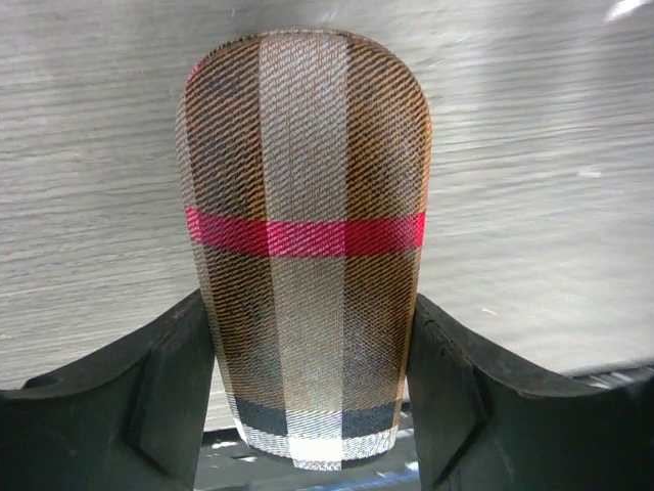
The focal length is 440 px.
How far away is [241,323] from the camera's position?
4.83 inches

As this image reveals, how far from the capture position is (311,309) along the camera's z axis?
0.117 m

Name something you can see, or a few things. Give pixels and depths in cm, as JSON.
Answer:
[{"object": "plaid case", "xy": [306, 205], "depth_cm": 10.3}]

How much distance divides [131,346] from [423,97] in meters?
0.085

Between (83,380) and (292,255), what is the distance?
0.053 metres

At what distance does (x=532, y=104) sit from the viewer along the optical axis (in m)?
0.169

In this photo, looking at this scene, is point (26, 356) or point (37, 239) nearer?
point (37, 239)

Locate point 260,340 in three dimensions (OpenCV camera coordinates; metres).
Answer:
(-0.019, 0.027, 0.123)

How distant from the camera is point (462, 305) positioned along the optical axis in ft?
0.710

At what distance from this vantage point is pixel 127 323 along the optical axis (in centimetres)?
19.1

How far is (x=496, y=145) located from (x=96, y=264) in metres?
0.166

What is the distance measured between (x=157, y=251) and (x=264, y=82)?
105 mm

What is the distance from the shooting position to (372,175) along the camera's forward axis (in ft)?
0.333

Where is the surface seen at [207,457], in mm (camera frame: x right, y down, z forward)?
(-67, 120, 246)

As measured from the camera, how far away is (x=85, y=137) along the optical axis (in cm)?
14.9

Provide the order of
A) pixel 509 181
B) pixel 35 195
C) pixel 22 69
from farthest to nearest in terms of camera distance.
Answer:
pixel 509 181 > pixel 35 195 > pixel 22 69

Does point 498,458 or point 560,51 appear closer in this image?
point 498,458

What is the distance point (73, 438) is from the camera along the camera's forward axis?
0.058 metres
